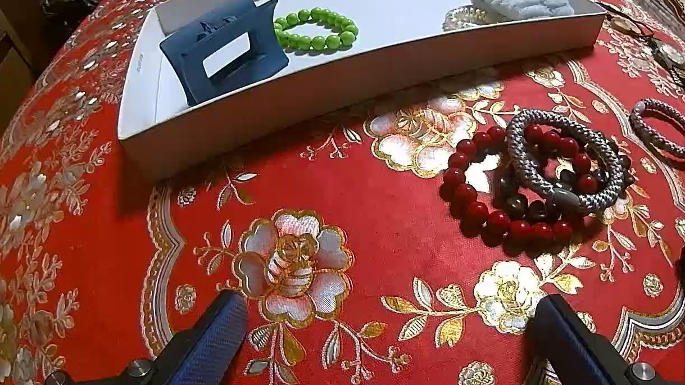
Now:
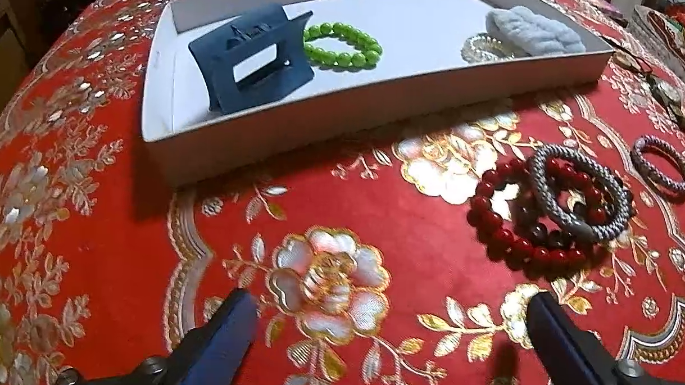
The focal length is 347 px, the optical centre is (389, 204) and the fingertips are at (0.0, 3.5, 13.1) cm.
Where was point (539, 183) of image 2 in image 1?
[516, 150]
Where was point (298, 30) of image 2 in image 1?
[267, 17]
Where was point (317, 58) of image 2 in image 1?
[293, 44]
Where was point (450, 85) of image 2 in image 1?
[425, 56]
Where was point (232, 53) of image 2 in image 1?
[199, 47]
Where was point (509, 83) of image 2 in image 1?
[491, 51]
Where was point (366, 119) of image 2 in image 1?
[336, 98]
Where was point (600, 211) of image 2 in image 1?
[591, 179]
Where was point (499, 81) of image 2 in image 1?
[479, 49]
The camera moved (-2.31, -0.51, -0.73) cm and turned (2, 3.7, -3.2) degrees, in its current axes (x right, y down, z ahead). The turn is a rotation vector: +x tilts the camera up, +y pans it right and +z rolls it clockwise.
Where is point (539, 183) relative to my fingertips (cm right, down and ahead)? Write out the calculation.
Same point in image 1: (516, 150)
Lens distortion: too large to triangulate
Depth ≈ 14.6 cm
Right of the camera ≈ 6.7 cm
Down from the camera ≈ -0.9 cm
From the fingertips = (right, down, depth) − fingertips = (6.7, -0.9, 14.6) − (0.0, 3.5, 13.1) = (6.7, -4.4, 1.5) cm
If I closed now, would that point be between the fingertips? no
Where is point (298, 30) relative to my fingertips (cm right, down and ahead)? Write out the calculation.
Same point in image 1: (267, 17)
Lens distortion: too large to triangulate
Depth ≈ 17.5 cm
Right of the camera ≈ -5.2 cm
Down from the camera ≈ -9.9 cm
From the fingertips = (right, down, depth) − fingertips = (-5.2, -9.9, 17.5) − (0.0, 3.5, 13.1) = (-5.2, -13.4, 4.4) cm
If I closed now, would that point be between the fingertips? no
